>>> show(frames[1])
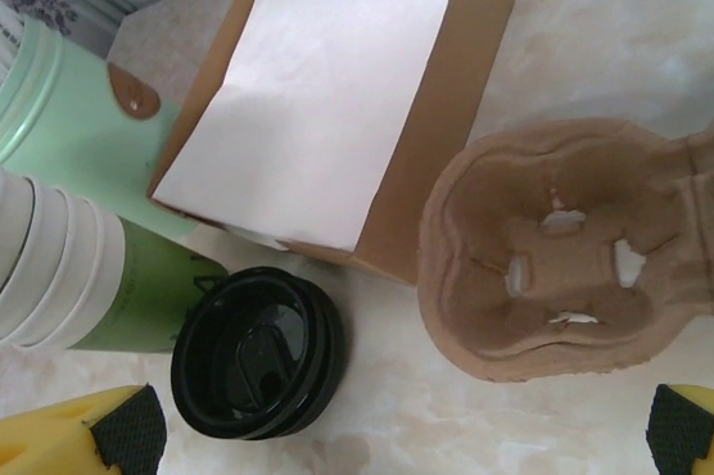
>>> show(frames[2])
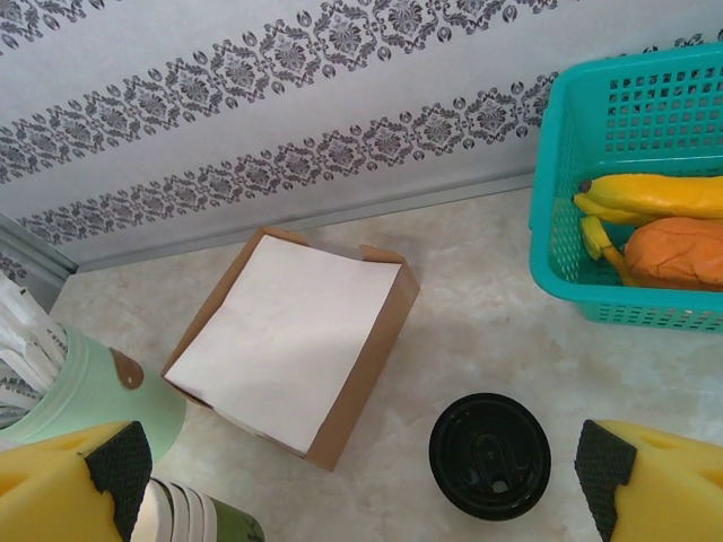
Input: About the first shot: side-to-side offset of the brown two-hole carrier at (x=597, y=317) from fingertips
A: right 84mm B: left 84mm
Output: A
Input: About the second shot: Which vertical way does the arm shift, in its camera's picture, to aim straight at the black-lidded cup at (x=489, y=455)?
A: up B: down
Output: B
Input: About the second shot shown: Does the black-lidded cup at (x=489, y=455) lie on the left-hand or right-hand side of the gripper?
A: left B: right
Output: B
